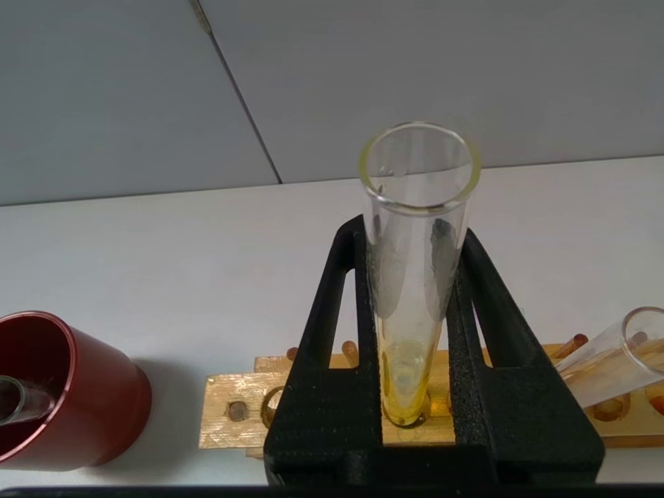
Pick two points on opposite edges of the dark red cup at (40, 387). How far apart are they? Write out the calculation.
Real size ≈ 8.6 cm
Opposite edges: (40, 311), (40, 470)
Size in pixels = 470 − 311 = 159 px
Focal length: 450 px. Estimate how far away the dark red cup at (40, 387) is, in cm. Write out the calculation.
Depth = focal length × real size / size in pixels = 450 × 8.6 / 159 = 24.3 cm
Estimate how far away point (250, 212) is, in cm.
39.1
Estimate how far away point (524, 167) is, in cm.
37.6
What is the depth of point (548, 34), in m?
0.26
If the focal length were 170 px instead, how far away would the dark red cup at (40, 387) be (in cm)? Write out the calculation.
Depth = focal length × real size / size in pixels = 170 × 8.6 / 159 = 9.2 cm
